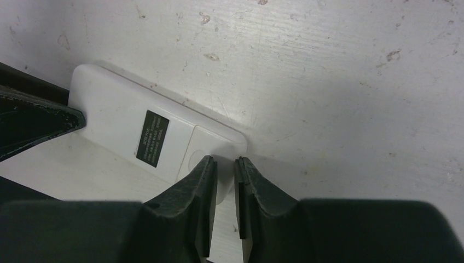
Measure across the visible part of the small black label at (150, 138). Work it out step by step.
Real size ~ 1.7 cm
Edges: (140, 136), (163, 141)
Size in the image = sqrt((163 - 140)**2 + (141 - 136)**2) = 24 px
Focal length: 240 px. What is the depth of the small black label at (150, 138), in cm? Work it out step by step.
Depth = focal length * real size / size in the image = 240 * 1.7 / 24 = 17.0 cm
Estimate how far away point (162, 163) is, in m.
0.164
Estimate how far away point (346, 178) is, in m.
0.148
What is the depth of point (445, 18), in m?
0.117
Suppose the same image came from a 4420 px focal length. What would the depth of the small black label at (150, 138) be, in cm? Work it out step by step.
Depth = focal length * real size / size in the image = 4420 * 1.7 / 24 = 313.1 cm
